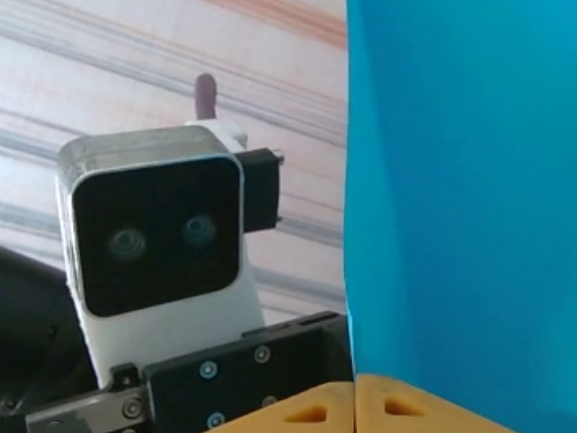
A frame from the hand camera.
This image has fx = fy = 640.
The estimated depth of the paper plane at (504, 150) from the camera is 10.4 cm.
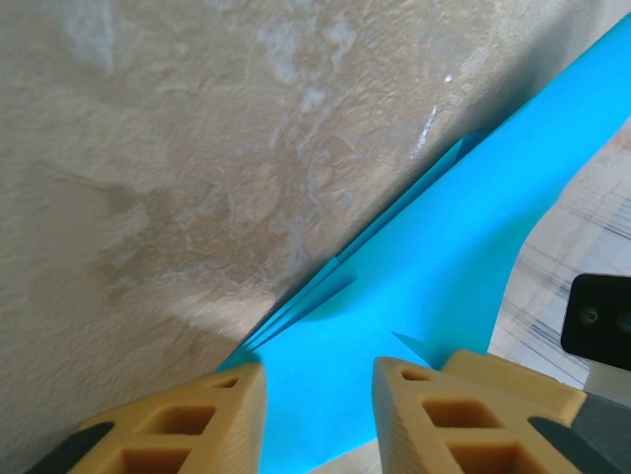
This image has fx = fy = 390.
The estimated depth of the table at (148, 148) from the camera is 4.8 cm.
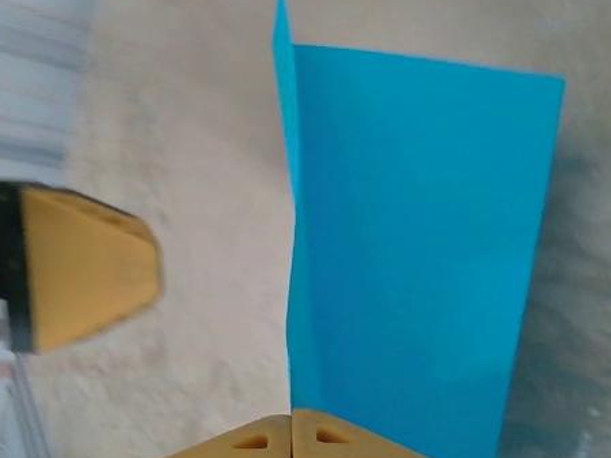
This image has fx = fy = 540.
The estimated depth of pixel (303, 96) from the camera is 12.0 cm.
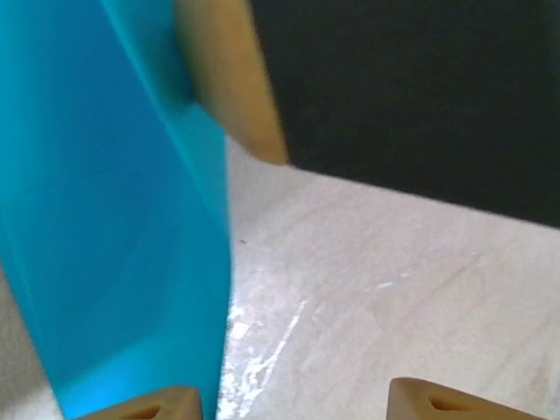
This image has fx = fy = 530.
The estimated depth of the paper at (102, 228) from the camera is 10.9 cm.
